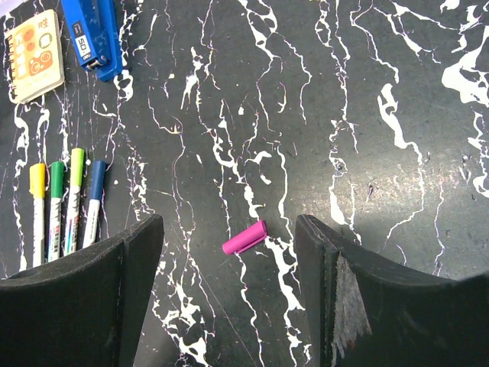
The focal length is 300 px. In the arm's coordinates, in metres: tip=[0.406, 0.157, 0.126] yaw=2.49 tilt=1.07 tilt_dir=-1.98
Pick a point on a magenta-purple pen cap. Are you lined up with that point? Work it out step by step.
Magenta-purple pen cap: at (255, 233)
Where the gripper would land if lowered vertically: (285, 223)
Gap right in the image ≈ -0.023 m
Gap up in the image ≈ -0.008 m
Image right, in the arm's axes = (cos(yaw), sin(yaw)) = (cos(2.49), sin(2.49)) = (-0.795, 0.606)
Image up, in the arm's axes = (-sin(yaw), cos(yaw)) = (-0.606, -0.795)
Move = gap right * image right + gap up * image up = -0.023 * (-0.795, 0.606) + (-0.008) * (-0.606, -0.795) = (0.023, -0.008) m
New position = tip + move = (0.406, 0.157) + (0.023, -0.008) = (0.429, 0.149) m
Distance to move = sqrt(0.023^2 + (-0.008)^2) = 0.024 m
Lined up (within 0.02 m)? 0.024 >= 0.02, so no
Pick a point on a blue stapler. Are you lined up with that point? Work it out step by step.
Blue stapler: at (90, 18)
Where the gripper would land if lowered vertically: (285, 223)
Gap right in the image ≈ -0.193 m
Gap up in the image ≈ 0.215 m
Image right, in the arm's axes = (cos(yaw), sin(yaw)) = (cos(2.49), sin(2.49)) = (-0.795, 0.606)
Image up, in the arm's axes = (-sin(yaw), cos(yaw)) = (-0.606, -0.795)
Move = gap right * image right + gap up * image up = -0.193 * (-0.795, 0.606) + 0.215 * (-0.606, -0.795) = (0.023, -0.288) m
New position = tip + move = (0.406, 0.157) + (0.023, -0.288) = (0.429, -0.131) m
Distance to move = sqrt(0.023^2 + (-0.288)^2) = 0.289 m
Lined up (within 0.02 m)? 0.289 >= 0.02, so no
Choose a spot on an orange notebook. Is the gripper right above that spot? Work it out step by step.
Orange notebook: at (34, 42)
Where the gripper would land if lowered vertically: (285, 223)
Gap right in the image ≈ -0.313 m
Gap up in the image ≈ 0.230 m
Image right, in the arm's axes = (cos(yaw), sin(yaw)) = (cos(2.49), sin(2.49)) = (-0.795, 0.606)
Image up, in the arm's axes = (-sin(yaw), cos(yaw)) = (-0.606, -0.795)
Move = gap right * image right + gap up * image up = -0.313 * (-0.795, 0.606) + 0.230 * (-0.606, -0.795) = (0.109, -0.373) m
New position = tip + move = (0.406, 0.157) + (0.109, -0.373) = (0.515, -0.216) m
Distance to move = sqrt(0.109^2 + (-0.373)^2) = 0.389 m
Lined up (within 0.02 m)? 0.389 >= 0.02, so no
